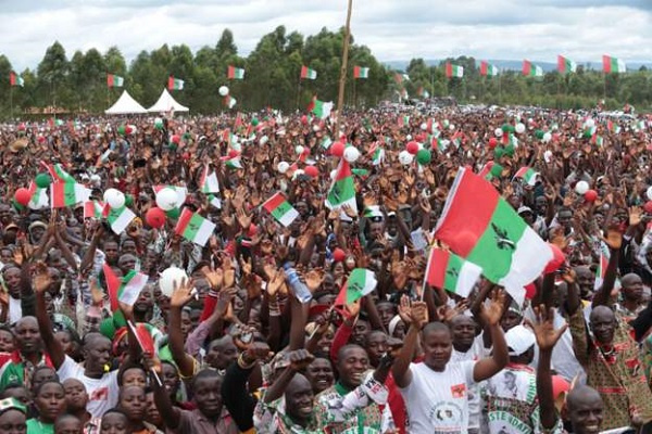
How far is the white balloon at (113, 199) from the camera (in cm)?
939.1
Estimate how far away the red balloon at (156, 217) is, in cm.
955.5
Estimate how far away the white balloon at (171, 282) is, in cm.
610.5
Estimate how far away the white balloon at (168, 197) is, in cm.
993.0
